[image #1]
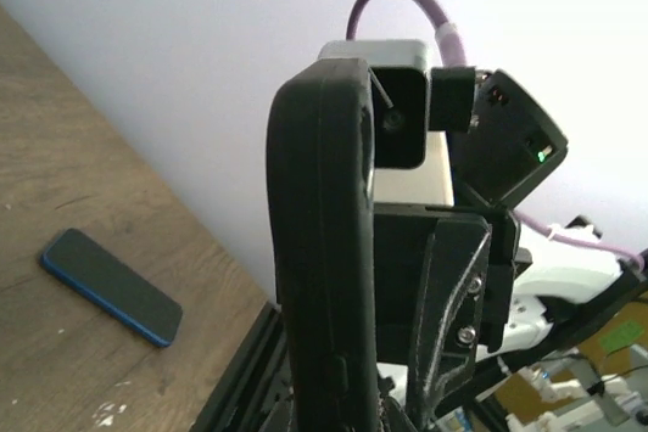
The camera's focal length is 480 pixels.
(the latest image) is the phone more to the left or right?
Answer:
left
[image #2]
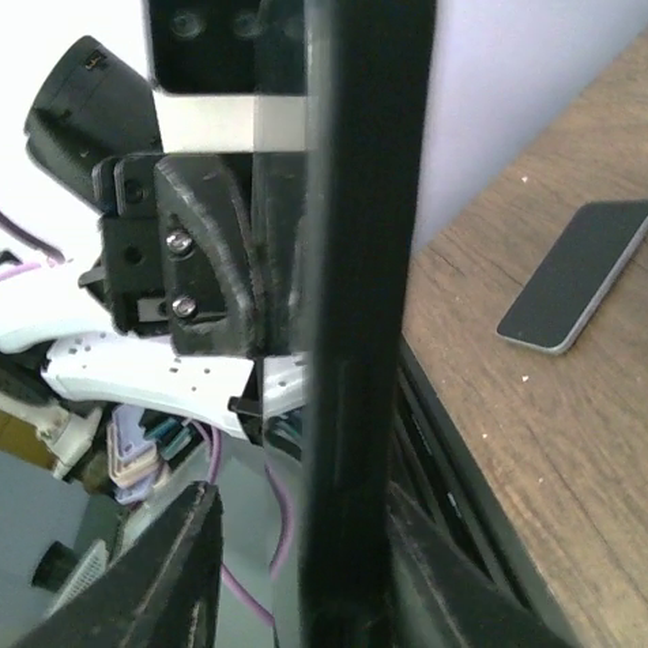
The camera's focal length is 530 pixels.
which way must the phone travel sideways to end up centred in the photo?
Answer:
left
